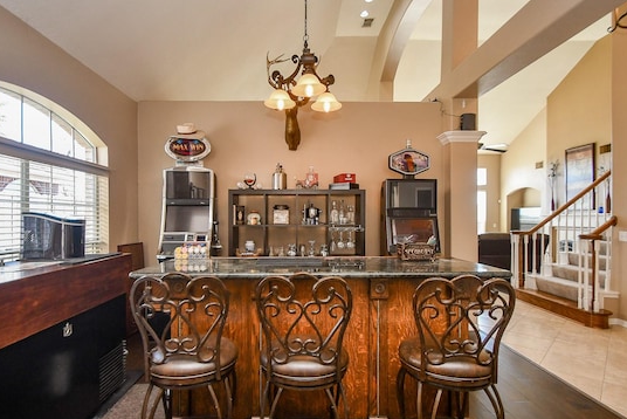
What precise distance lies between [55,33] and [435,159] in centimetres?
420

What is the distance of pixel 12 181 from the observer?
2.46m

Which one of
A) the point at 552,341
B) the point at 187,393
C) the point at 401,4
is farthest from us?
the point at 401,4

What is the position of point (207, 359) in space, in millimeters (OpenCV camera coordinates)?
(-544, 771, 1703)

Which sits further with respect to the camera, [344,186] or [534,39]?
[344,186]

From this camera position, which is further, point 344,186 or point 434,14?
point 434,14

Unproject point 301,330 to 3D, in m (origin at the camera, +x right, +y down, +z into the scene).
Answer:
(-0.08, 0.77, 2.14)

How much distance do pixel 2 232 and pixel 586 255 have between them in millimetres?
6288

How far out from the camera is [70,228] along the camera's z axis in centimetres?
236

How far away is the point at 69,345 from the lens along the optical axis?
6.84 ft

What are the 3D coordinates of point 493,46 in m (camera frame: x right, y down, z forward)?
(1.75, -1.60, 3.36)

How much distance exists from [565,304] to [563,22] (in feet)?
12.6

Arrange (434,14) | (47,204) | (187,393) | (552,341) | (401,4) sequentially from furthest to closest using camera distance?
1. (434,14)
2. (401,4)
3. (552,341)
4. (47,204)
5. (187,393)

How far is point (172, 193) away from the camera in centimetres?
392

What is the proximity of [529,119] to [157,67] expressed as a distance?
35.1ft

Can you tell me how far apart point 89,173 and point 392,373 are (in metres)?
3.34

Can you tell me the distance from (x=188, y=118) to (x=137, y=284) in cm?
320

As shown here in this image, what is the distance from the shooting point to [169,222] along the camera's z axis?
400cm

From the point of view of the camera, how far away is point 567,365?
3.27 metres

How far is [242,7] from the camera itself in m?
4.05

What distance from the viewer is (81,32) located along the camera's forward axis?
9.07 ft

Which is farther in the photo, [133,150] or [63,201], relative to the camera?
[133,150]

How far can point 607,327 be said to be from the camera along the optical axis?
4302 mm
